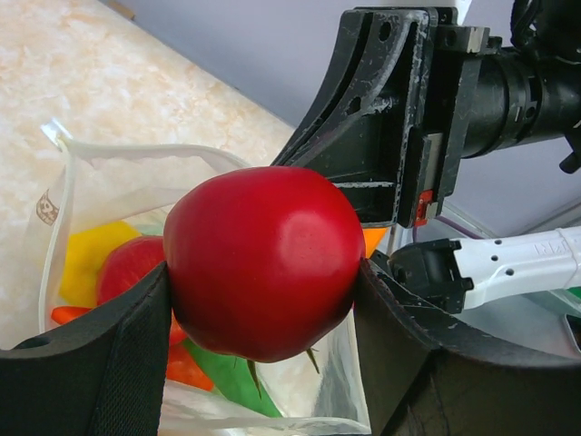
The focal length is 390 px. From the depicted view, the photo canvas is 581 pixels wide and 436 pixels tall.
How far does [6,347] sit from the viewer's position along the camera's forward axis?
33.0cm

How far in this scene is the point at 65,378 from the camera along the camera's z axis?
60mm

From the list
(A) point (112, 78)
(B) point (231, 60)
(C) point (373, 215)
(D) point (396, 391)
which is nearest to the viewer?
(D) point (396, 391)

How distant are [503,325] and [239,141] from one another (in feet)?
1.697

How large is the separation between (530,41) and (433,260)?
27.0 cm

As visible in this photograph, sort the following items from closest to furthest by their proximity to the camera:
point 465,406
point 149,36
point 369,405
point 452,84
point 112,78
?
point 465,406
point 369,405
point 452,84
point 112,78
point 149,36

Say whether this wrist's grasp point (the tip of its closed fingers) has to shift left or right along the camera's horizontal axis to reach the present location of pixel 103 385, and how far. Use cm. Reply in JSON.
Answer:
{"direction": "left", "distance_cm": 2.8}

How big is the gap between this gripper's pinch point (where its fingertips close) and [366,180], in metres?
0.079

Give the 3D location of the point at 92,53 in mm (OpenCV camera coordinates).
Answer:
(-288, -239, 549)

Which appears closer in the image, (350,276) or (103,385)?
(103,385)

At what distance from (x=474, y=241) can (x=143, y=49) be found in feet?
1.787

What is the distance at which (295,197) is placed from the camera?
0.409 feet

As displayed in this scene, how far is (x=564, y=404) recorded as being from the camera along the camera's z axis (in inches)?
1.89

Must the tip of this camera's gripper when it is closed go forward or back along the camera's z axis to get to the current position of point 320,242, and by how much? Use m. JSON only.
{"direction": "back", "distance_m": 0.025}

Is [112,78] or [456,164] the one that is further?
[112,78]

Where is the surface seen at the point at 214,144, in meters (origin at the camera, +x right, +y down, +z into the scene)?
(-0.112, -0.107, 0.570)

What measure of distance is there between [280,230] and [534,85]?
17.3 centimetres

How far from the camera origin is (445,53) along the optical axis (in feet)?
0.564

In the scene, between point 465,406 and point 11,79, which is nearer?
point 465,406

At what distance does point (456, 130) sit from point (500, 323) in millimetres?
579

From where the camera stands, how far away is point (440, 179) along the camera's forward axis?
0.193 metres

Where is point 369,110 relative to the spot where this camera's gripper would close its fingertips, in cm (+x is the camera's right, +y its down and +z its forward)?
(4.4, -6.7, 2.9)

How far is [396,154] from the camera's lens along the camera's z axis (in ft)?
0.624

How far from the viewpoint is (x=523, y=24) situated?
204mm

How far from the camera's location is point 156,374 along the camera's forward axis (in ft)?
0.360

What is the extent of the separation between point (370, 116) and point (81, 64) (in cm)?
50.5

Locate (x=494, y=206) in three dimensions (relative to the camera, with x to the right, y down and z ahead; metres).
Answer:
(0.376, -0.021, 0.745)
